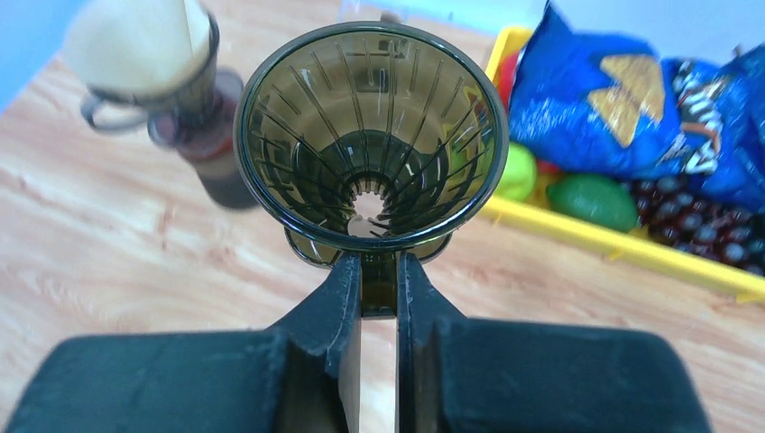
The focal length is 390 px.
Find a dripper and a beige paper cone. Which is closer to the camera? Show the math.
Dripper: pixel (368, 135), depth: about 19.2 cm
Beige paper cone: pixel (136, 41), depth: about 26.9 cm
Comparison: 19.2 < 26.9
Answer: dripper
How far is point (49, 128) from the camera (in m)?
0.53
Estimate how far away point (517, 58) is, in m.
0.44
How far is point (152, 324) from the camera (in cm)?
41.8
